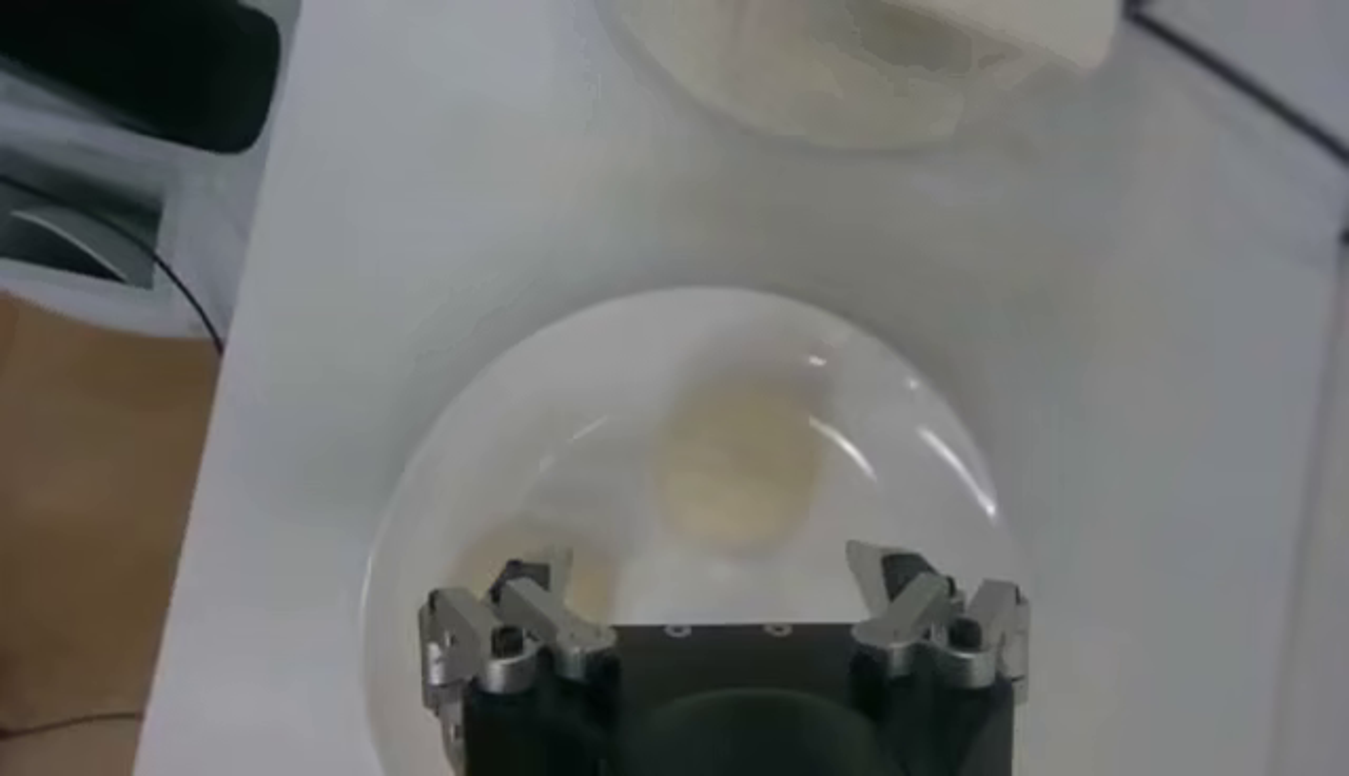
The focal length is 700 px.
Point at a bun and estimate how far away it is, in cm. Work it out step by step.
Location: (732, 464)
Edges: (719, 549), (758, 374)
Apparent size = sqrt((758 - 719)^2 + (549 - 374)^2) = 179 px
Real size ≈ 8.9 cm
Distance from the camera = focal length * real size / apparent size = 700 * 8.9 / 179 = 34.8 cm
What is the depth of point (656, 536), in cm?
34.4
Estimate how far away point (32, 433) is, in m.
1.02
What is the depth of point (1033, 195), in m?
0.38
